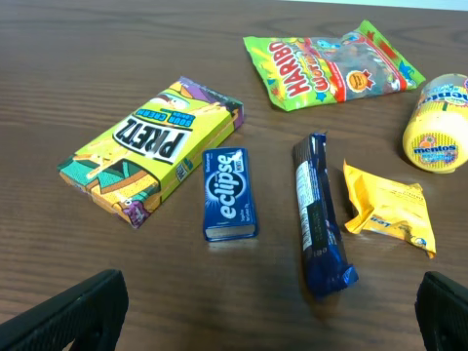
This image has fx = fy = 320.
**Tell me how much farther the gripper must advance to line up with the yellow packet.
A. 0.466 meters
B. 0.239 meters
C. 0.063 meters
D. 0.122 meters**
D.

**How far do I shift left or right to line up with the yellow packet?
A. 0.084 meters right
B. 0.084 meters left**
A.

